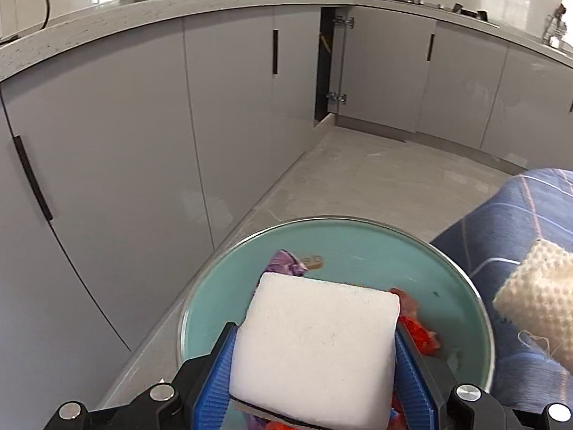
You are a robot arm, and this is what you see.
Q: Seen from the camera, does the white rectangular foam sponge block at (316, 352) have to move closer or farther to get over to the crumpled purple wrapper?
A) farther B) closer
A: A
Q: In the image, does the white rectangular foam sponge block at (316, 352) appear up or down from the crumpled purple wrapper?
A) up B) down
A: B
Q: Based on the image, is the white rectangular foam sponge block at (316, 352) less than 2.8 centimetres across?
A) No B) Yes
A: A
